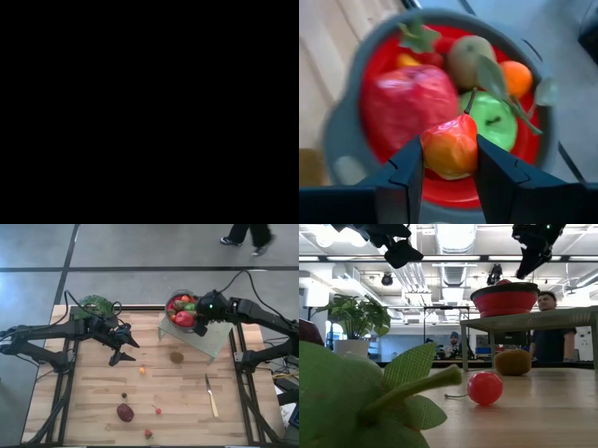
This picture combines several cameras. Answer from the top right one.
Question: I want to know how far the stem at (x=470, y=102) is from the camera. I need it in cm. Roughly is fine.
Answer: 19 centimeters

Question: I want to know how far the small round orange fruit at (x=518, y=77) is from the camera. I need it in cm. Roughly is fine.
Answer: 21 centimeters

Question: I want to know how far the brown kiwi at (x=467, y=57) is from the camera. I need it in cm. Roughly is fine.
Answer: 19 centimeters

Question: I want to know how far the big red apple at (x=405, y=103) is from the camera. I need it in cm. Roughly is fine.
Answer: 13 centimeters

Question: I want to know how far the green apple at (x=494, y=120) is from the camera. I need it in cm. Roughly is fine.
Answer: 19 centimeters

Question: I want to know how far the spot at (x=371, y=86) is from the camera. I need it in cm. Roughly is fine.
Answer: 14 centimeters

